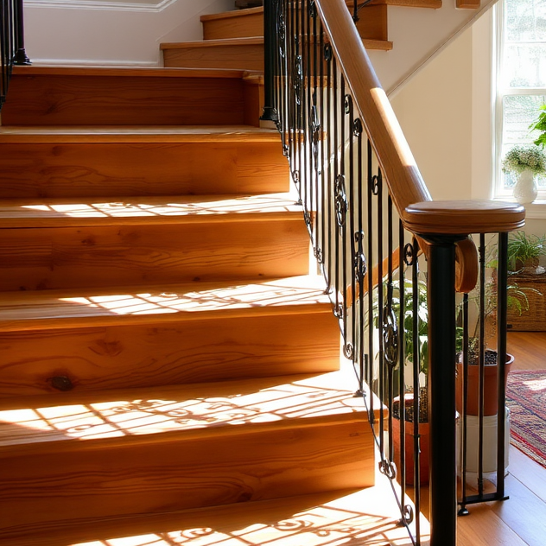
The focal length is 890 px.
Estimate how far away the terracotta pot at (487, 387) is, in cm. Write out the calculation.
Endpoints: (487, 351), (487, 416)
Physical size ≈ 24.7 cm
Size in pixels = 416 - 351 = 65 px
Distance = focal length × physical size / size in pixels = 890 × 24.7 / 65 = 338.2 cm
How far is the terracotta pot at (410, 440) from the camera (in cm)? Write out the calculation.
Endpoints: (409, 394), (412, 485)
Physical size ≈ 32.4 cm
Size in pixels = √((412 - 409)² + (485 - 394)²) = 91 px
Distance = focal length × physical size / size in pixels = 890 × 32.4 / 91 = 316.9 cm
